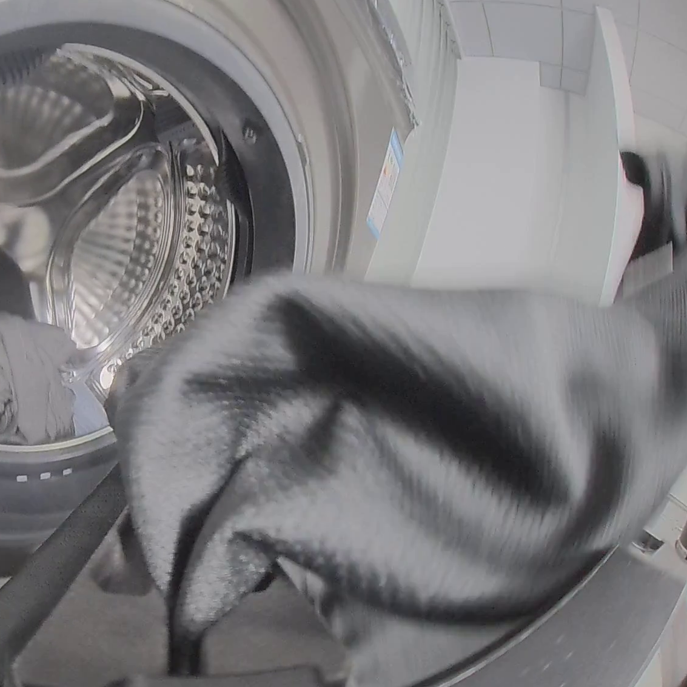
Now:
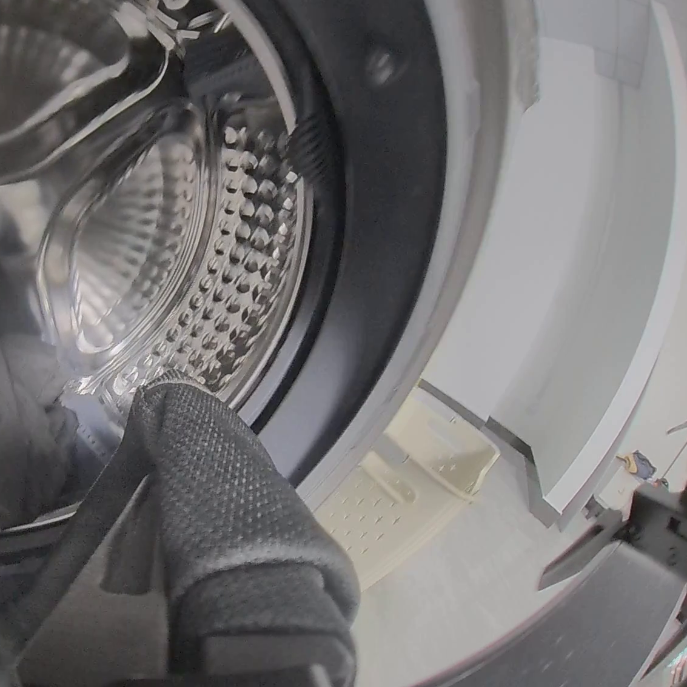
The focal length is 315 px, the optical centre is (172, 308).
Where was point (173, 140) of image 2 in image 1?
[147, 175]
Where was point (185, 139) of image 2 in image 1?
[156, 173]
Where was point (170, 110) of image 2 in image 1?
[144, 152]
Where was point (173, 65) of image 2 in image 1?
[147, 117]
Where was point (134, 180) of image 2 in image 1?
[116, 206]
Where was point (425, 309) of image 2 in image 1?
[309, 272]
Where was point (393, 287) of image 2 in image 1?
[285, 260]
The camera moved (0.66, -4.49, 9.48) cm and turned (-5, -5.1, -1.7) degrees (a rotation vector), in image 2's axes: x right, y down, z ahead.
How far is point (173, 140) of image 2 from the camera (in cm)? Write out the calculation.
Match in image 1: (147, 175)
Lens distortion: too large to triangulate
Depth by eye: about 34.5 cm
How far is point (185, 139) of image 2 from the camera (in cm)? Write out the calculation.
Match in image 1: (156, 173)
Lens distortion: too large to triangulate
Depth by eye: about 35.0 cm
